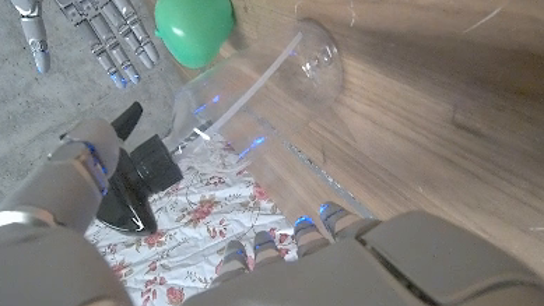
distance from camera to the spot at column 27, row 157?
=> I'd estimate 85.3 centimetres.
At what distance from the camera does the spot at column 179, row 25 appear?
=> Looks like 30.2 centimetres.
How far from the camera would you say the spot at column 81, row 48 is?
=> Around 82.7 centimetres.
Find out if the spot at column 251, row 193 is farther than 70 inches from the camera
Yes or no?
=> No
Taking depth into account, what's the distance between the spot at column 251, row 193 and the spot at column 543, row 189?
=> Looks like 61.2 centimetres.
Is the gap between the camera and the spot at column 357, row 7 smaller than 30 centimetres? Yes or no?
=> Yes
